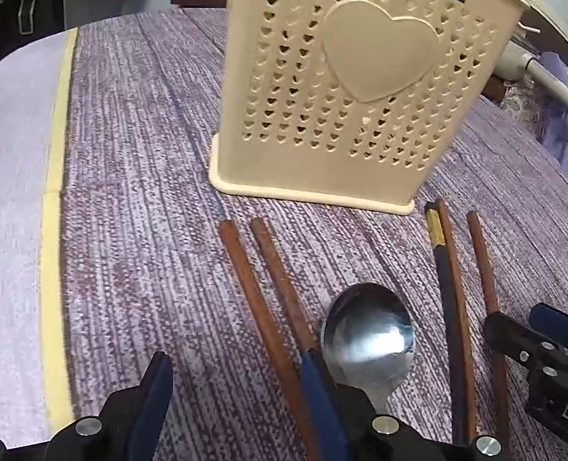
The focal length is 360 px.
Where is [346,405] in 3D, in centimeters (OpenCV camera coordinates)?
(1.8, 4.5, 8.6)

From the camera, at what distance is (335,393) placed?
9.1 centimetres

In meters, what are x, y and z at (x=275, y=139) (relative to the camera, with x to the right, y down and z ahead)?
(-0.004, -0.047, 0.181)

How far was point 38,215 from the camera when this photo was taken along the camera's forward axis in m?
0.159

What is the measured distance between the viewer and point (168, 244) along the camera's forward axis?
167 mm

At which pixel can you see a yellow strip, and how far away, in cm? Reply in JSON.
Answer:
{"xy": [55, 225], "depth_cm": 15.8}

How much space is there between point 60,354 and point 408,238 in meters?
0.195

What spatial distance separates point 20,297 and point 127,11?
92.0 centimetres

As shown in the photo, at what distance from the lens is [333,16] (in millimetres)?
129

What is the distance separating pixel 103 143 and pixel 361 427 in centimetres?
21.8

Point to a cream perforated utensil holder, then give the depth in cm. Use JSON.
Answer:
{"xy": [359, 102], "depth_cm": 16.4}

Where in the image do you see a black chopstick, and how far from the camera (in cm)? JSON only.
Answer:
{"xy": [449, 307], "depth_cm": 17.7}

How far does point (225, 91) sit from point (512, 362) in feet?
0.687

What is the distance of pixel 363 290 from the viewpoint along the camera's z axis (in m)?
0.147

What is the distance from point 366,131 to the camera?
0.178 meters

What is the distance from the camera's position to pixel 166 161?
208 millimetres

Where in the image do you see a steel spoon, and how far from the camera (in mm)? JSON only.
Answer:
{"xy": [370, 336], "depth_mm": 134}

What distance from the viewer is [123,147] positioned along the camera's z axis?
0.211m

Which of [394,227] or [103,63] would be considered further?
[103,63]

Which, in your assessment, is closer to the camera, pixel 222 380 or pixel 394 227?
pixel 222 380

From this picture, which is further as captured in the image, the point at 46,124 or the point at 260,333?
the point at 46,124
